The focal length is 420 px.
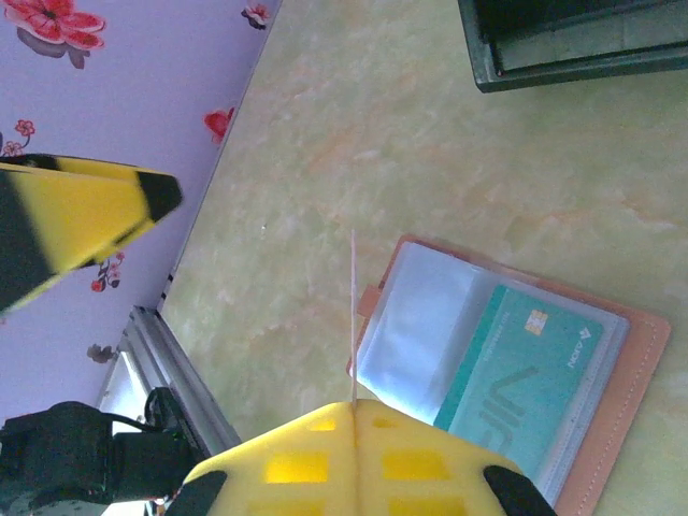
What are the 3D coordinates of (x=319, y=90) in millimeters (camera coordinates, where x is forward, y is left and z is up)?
(424, 28, 171)

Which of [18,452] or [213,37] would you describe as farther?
[213,37]

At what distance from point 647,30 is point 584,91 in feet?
0.18

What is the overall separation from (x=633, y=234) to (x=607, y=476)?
0.346 ft

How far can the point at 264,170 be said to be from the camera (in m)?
0.47

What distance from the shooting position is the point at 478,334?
220 millimetres

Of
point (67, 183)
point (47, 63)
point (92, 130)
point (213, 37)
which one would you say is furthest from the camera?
point (213, 37)

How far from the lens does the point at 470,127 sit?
274 mm

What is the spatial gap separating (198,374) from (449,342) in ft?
1.08

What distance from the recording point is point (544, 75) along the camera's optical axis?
0.686 feet

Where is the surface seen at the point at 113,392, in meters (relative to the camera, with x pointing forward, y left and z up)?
(0.641, 0.361, -0.207)

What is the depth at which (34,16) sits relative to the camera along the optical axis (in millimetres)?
502

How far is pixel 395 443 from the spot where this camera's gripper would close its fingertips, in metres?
0.02

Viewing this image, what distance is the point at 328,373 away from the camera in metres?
0.31

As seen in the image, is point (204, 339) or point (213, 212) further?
point (213, 212)

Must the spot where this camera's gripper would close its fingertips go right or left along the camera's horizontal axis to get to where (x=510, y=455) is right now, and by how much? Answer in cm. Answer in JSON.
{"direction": "right", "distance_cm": 7.4}

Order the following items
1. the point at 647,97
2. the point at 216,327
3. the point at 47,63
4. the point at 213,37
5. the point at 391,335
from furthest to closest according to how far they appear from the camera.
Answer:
the point at 213,37
the point at 47,63
the point at 216,327
the point at 391,335
the point at 647,97

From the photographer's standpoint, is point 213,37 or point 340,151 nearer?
point 340,151

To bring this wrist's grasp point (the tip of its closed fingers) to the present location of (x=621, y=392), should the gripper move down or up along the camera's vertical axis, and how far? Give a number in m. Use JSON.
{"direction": "down", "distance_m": 0.020}

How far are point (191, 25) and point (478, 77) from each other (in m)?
0.53

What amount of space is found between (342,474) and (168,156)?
660 millimetres

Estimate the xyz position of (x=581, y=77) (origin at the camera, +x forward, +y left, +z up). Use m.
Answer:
(0.201, -0.113, 0.088)

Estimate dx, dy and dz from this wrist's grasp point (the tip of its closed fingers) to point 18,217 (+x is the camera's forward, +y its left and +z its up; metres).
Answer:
(0.043, 0.109, 0.050)

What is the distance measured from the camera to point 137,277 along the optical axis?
65.9cm

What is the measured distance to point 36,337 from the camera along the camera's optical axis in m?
0.60

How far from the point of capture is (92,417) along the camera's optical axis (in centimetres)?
36.7

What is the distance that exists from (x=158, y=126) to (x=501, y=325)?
1.916 ft
